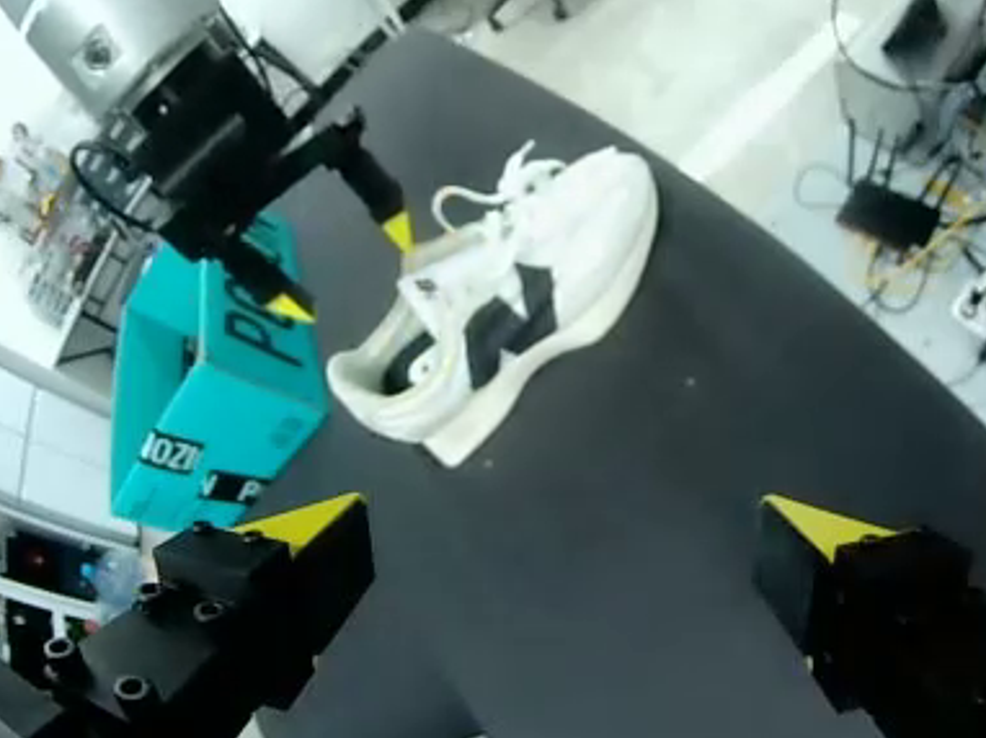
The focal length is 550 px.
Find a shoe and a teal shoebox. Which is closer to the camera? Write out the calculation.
Shoe: pixel (522, 285), depth ≈ 37.3 cm
Teal shoebox: pixel (218, 380), depth ≈ 42.1 cm
Compare the depths: 37.3 < 42.1
Closer to the camera: shoe
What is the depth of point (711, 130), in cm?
143.9
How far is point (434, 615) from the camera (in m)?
0.364
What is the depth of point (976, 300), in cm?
78.2
